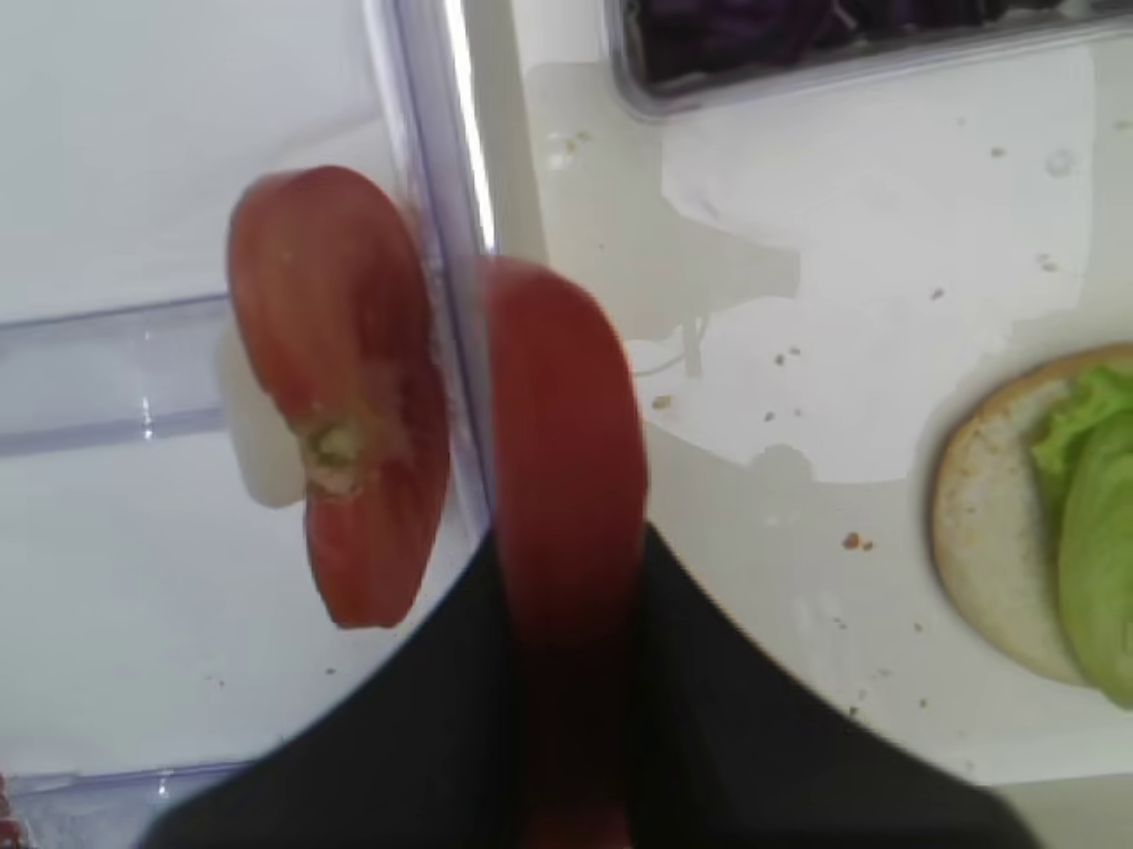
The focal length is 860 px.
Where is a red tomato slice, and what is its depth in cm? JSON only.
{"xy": [328, 290], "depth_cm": 16.2}
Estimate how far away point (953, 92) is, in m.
0.19
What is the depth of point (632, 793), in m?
0.10
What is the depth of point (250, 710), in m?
0.25
